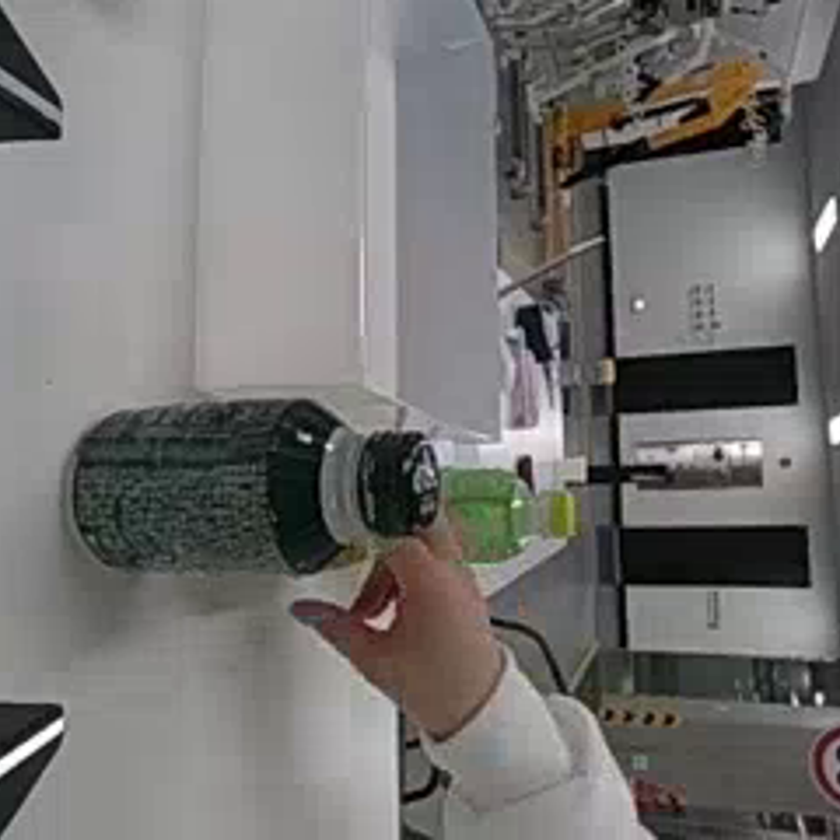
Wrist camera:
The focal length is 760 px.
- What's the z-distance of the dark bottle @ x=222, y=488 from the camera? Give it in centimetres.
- 25.8cm
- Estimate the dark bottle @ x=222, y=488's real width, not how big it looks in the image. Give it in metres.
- 0.061m
